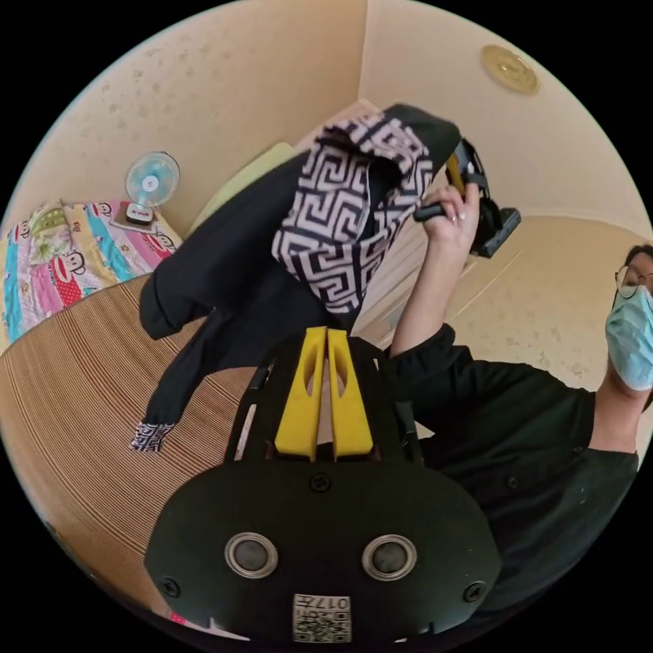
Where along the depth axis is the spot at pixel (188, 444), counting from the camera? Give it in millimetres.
463 millimetres

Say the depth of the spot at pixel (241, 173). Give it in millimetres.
1543 millimetres

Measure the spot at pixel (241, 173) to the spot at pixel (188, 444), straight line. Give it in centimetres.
243.6 centimetres

